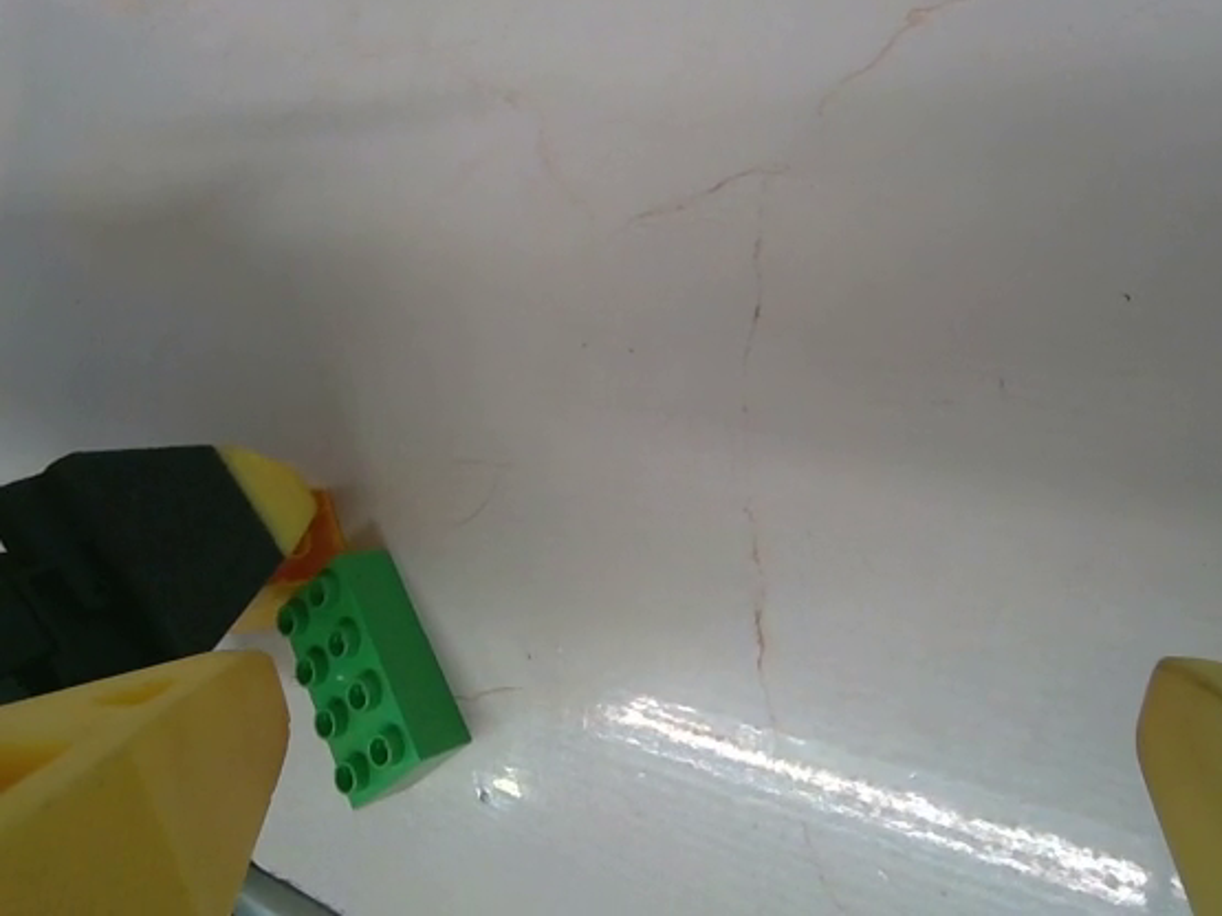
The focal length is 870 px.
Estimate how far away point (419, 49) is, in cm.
27.3
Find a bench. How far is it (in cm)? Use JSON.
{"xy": [928, 298], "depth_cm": 18.8}
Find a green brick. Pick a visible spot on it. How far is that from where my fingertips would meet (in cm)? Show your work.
Where the fingertips would meet: at (712, 697), depth ≈ 9.4 cm
Green brick: at (375, 679), depth ≈ 23.5 cm
Ahead = object depth - fingertip depth = 23.5 - 9.4 = 14.1 cm
Right of the fingertips ≈ -9.0 cm
Down from the fingertips ≈ 4.6 cm
Distance = sqrt(ahead^2 + right^2 + down^2) = sqrt(14.1^2 + (-9.0)^2 + 4.6^2) = 17.3 cm
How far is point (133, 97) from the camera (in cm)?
35.8
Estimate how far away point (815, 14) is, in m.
0.206
